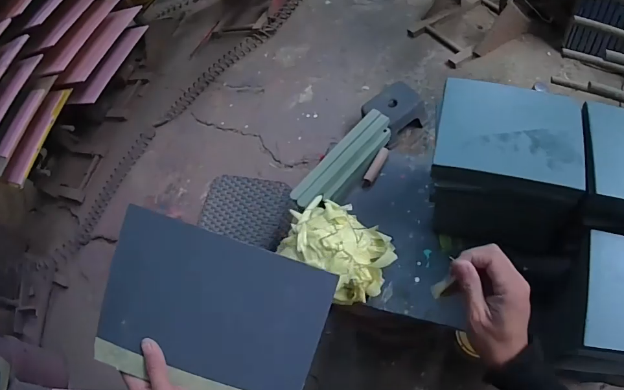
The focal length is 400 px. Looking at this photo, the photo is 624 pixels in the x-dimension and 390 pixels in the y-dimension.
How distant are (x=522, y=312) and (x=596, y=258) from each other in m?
0.195

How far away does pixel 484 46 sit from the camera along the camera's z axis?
1.933m

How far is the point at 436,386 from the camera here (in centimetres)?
127.9

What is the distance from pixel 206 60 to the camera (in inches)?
101.60

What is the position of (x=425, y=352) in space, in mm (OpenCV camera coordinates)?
(399, 553, 1287)

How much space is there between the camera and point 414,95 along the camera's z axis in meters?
1.850

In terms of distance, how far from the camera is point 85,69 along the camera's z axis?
2.075 metres

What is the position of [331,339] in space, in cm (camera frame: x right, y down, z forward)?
(6.4, 50.5, 133.3)

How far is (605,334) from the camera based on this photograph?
0.364 metres

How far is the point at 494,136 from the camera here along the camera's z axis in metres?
0.485

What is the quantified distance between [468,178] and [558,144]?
0.136 m

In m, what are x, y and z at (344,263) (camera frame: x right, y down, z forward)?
(0.047, 0.100, 0.570)

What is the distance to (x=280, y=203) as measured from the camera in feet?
4.021

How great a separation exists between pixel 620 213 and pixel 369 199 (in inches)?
18.17

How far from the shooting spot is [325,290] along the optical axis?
348mm

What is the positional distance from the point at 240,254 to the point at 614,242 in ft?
1.531
